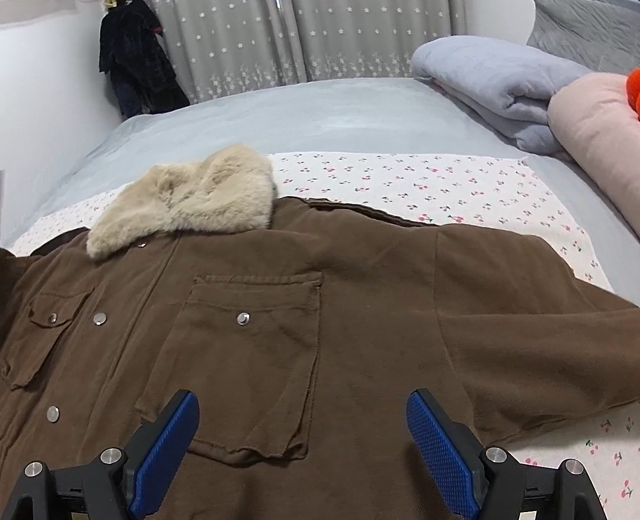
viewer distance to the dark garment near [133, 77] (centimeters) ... 156.6
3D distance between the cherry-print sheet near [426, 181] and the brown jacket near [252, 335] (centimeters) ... 31.7
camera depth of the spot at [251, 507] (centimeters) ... 11.8
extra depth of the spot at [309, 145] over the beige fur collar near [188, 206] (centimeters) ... 22.7
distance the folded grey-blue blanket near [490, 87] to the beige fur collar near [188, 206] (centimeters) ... 66.4
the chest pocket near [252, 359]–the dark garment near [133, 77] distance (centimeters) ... 229.8
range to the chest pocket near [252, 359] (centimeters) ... 20.4
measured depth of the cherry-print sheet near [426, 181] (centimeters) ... 40.1
